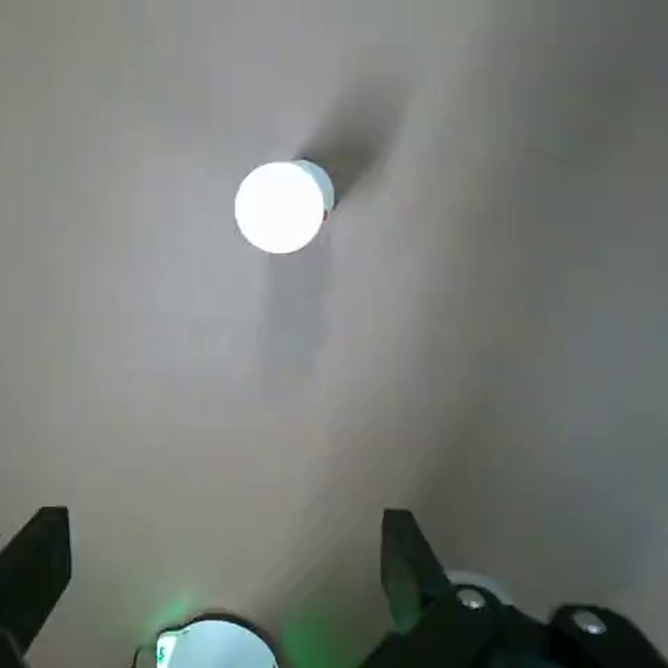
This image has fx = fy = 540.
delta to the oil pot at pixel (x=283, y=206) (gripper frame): right: 2.1 centimeters, up: 11.4 centimeters, forward: 22.1 centimeters
